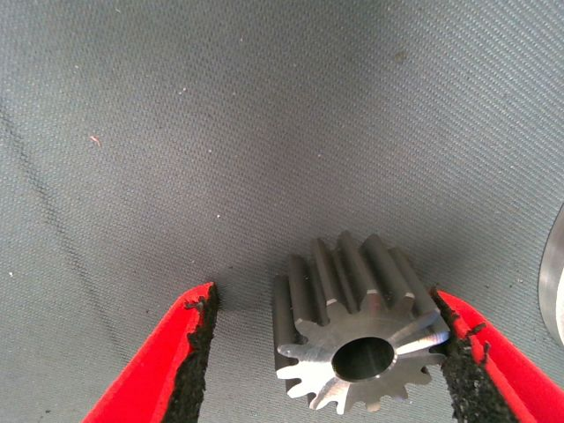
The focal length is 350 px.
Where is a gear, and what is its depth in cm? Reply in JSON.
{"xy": [359, 325], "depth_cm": 7.4}
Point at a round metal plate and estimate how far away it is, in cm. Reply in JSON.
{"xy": [551, 277], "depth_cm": 10.5}
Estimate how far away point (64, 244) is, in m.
0.09
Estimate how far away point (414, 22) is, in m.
0.07
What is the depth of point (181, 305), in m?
0.09
